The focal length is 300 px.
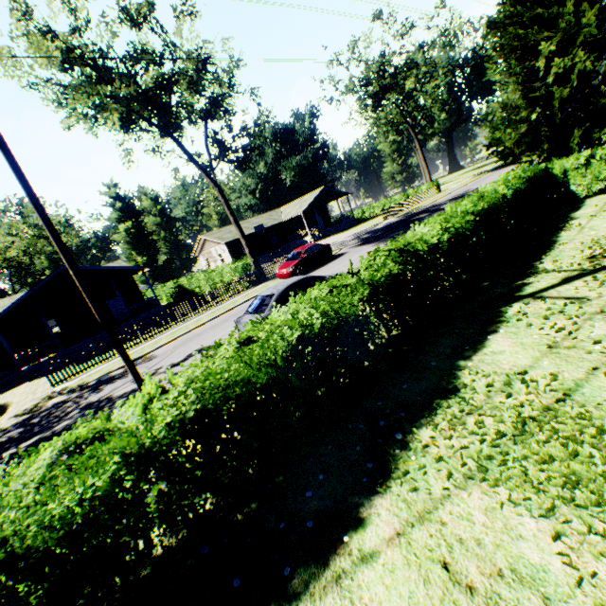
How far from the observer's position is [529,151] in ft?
56.6

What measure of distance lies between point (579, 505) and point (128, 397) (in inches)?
460

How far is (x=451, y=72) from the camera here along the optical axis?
35344 mm

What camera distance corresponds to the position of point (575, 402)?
3.88 meters

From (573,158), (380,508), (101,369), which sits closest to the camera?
(380,508)

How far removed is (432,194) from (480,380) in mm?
42469

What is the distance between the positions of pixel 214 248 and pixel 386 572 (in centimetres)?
4287

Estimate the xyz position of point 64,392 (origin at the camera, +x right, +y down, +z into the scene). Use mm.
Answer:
(-11329, 4257, 14414)

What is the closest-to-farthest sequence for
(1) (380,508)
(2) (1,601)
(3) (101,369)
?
1. (2) (1,601)
2. (1) (380,508)
3. (3) (101,369)

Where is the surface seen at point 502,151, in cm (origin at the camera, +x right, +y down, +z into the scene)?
(1180, -894, 1794)

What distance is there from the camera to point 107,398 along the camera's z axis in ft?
37.1

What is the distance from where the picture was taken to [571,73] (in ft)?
49.4

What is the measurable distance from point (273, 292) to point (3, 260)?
6282 cm

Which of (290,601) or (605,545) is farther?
(290,601)

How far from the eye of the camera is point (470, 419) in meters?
4.24

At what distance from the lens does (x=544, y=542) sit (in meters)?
2.70

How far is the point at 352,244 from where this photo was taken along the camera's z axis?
25953 millimetres

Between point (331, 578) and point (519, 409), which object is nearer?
point (331, 578)

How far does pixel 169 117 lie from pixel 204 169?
4.35 m

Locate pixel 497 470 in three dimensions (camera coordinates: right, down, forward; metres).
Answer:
(2.21, 1.90, 3.45)

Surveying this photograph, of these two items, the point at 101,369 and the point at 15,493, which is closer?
the point at 15,493

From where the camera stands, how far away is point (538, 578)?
2496 mm

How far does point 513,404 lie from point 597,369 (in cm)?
133
